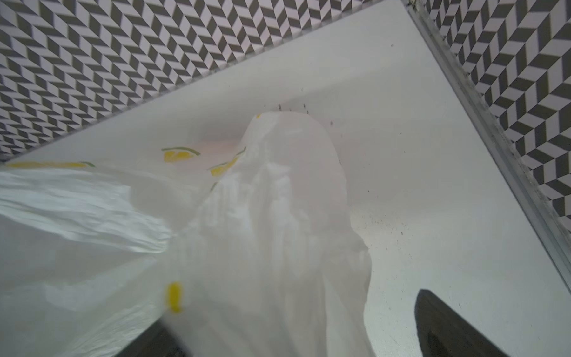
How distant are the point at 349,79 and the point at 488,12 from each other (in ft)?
0.695

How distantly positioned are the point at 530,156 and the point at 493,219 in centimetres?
11.9

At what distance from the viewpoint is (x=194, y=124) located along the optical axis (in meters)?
0.481

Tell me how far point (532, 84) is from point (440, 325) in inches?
15.46

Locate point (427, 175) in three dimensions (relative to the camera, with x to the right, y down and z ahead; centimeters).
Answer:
(22.4, -0.5, 33.0)

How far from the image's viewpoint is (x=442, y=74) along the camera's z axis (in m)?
0.377

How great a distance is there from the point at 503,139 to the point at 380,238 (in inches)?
10.35

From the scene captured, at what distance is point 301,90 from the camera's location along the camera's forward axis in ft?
1.438

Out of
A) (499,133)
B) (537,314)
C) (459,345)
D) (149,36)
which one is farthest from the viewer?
(149,36)

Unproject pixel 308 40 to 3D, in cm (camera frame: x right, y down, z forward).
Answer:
(5.3, -28.6, 47.3)

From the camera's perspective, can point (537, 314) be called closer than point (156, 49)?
Yes

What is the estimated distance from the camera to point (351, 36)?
448mm

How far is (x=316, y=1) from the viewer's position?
1.526 feet

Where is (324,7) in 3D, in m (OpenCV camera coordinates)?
(0.088, -0.360, 0.480)

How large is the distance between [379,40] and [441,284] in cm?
42.2

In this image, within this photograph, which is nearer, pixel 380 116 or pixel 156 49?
pixel 380 116

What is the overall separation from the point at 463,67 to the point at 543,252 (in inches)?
12.15

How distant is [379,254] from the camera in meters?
0.312

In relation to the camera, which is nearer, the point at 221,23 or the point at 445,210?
the point at 445,210

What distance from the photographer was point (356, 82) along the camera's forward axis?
0.411 meters

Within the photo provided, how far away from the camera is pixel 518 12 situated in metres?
0.272

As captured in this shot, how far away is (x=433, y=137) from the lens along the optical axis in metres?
0.346

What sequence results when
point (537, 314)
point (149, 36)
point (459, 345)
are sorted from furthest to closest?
point (149, 36) → point (537, 314) → point (459, 345)
